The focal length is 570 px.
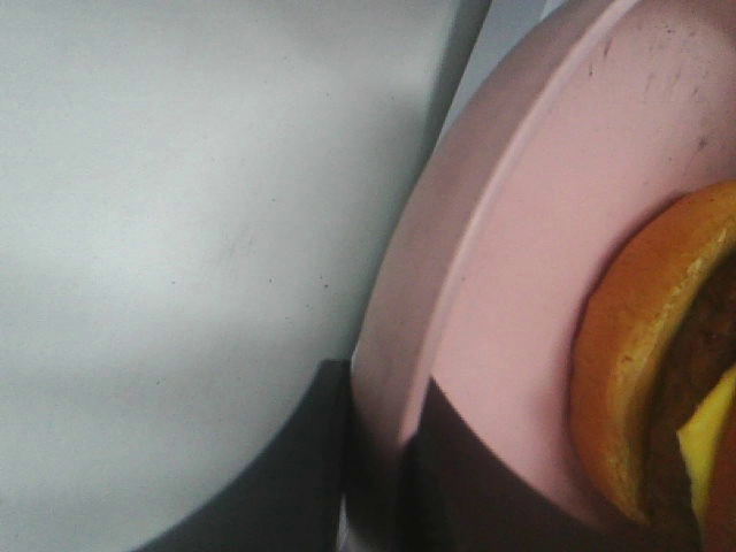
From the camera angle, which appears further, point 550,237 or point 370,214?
point 370,214

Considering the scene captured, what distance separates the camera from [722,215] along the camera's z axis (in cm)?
13.6

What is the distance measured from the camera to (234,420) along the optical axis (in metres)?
0.22

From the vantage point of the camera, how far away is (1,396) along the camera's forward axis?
6.69 inches

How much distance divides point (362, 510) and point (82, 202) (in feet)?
0.43

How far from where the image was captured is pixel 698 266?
132 mm

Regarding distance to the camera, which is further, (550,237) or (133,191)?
(133,191)

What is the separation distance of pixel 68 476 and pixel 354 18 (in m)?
0.19

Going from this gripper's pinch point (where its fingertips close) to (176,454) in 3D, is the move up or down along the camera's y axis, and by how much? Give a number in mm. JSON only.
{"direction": "down", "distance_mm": 42}

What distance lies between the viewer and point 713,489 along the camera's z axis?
0.400 feet

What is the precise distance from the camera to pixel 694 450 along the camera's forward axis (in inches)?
4.77

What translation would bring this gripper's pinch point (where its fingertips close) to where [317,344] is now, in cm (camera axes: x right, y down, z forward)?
(-2.1, 0.6, 11.7)

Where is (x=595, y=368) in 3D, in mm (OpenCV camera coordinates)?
(55, 28, 139)

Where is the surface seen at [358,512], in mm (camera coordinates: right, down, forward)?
(-1, 41, 91)

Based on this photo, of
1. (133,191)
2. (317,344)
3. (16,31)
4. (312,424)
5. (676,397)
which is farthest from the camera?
(317,344)

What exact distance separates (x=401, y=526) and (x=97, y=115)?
0.478 ft

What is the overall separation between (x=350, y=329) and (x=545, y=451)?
4.39 inches

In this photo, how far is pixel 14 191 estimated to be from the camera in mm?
161

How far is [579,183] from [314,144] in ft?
0.37

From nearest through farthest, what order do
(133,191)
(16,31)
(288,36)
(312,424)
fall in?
(312,424), (16,31), (133,191), (288,36)

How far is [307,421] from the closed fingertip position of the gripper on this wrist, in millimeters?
32

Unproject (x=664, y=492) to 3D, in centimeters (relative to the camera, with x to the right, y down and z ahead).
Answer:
(6.7, 5.4, 13.2)

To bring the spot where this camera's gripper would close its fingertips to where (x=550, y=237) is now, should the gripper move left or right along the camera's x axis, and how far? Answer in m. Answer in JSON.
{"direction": "right", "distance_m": 0.042}

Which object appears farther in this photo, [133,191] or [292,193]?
[292,193]

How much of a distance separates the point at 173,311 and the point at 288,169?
0.07 metres

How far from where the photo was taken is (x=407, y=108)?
242 millimetres

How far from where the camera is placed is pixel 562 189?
0.13 m
